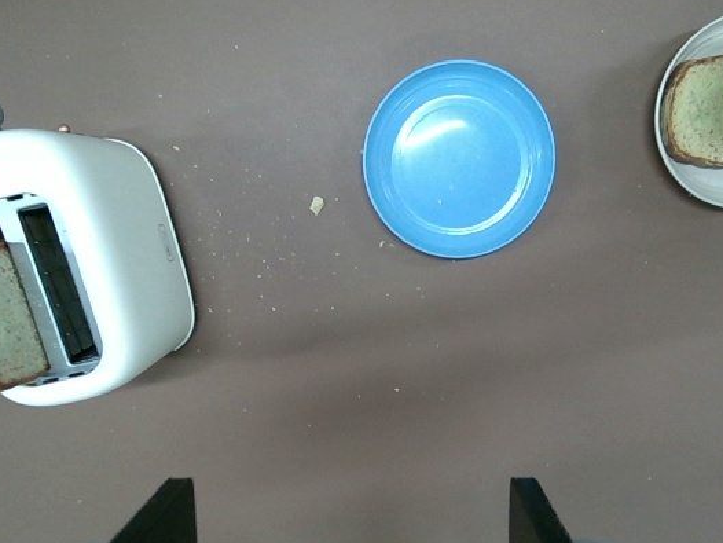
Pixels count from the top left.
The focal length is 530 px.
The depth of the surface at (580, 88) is 56 centimetres.
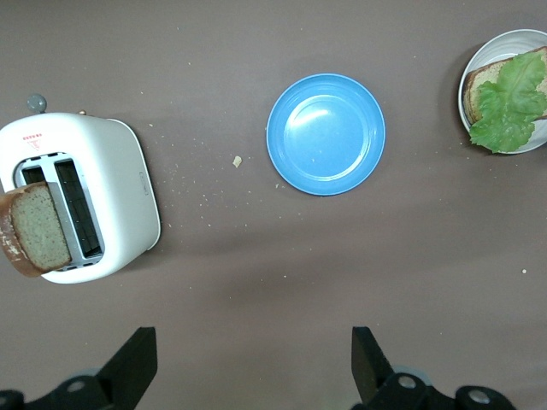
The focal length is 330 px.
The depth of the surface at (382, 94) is 56 centimetres.
